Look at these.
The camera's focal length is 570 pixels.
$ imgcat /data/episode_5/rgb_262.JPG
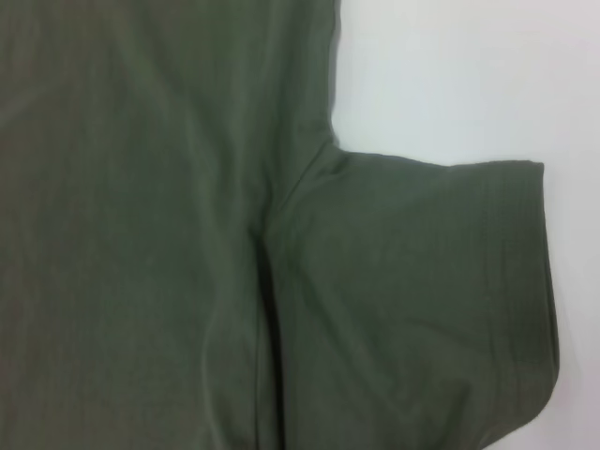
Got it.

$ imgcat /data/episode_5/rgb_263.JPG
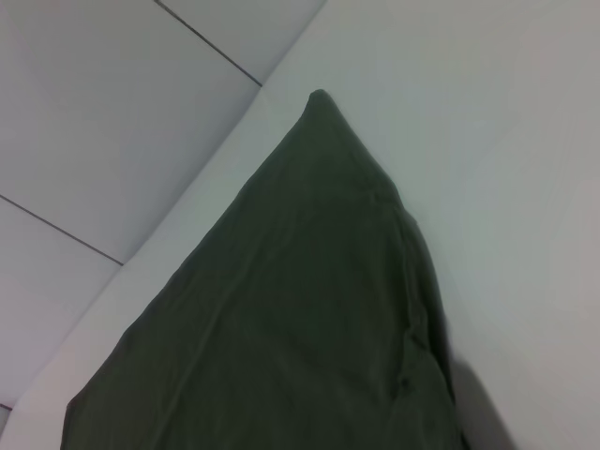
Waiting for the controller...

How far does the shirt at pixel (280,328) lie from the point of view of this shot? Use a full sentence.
The camera depth at the shirt at pixel (280,328) is 41.0 centimetres.
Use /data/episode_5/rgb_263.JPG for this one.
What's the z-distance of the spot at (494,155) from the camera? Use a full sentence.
The spot at (494,155) appears at a camera distance of 32.5 centimetres.
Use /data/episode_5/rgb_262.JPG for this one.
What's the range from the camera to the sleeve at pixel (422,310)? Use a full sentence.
The sleeve at pixel (422,310) appears at a camera distance of 23.7 centimetres.
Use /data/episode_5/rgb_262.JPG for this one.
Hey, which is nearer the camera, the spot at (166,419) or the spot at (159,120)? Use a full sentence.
Weighing the spot at (166,419) against the spot at (159,120) for camera distance, the nearer is the spot at (166,419).
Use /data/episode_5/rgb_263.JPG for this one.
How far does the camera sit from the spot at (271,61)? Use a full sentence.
The spot at (271,61) sits 85.2 centimetres from the camera.
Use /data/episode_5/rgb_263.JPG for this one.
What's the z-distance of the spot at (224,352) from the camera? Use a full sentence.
The camera depth at the spot at (224,352) is 46.7 centimetres.
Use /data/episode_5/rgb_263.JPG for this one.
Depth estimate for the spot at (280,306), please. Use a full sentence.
The spot at (280,306) lies at roughly 43.0 centimetres from the camera.
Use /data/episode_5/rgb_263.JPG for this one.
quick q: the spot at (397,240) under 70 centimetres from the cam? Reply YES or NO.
YES
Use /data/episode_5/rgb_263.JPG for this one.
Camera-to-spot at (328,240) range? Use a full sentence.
In camera coordinates, the spot at (328,240) has a depth of 42.4 centimetres.
